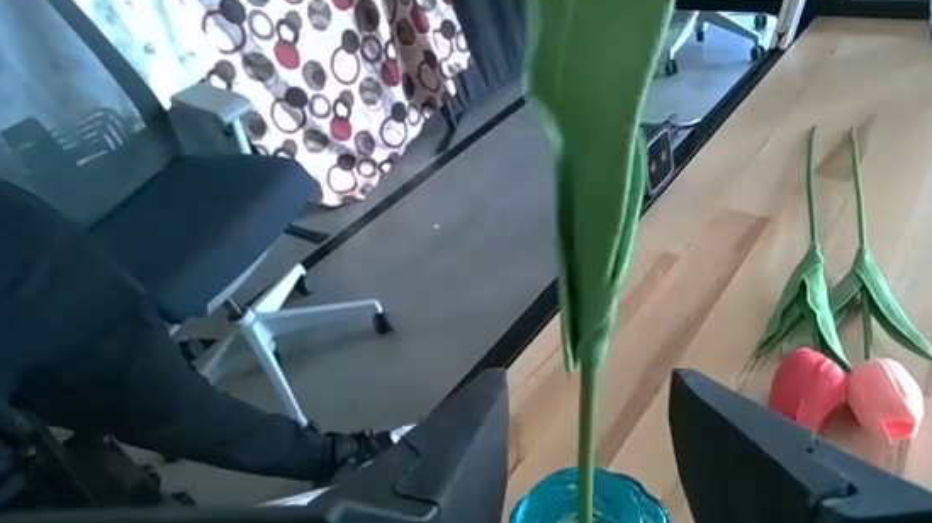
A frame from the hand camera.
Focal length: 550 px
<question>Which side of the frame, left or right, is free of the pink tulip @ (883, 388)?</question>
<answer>Left</answer>
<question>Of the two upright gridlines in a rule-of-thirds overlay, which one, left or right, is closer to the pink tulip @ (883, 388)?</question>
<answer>Right</answer>
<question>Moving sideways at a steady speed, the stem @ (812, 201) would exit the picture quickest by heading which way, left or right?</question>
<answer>Right</answer>
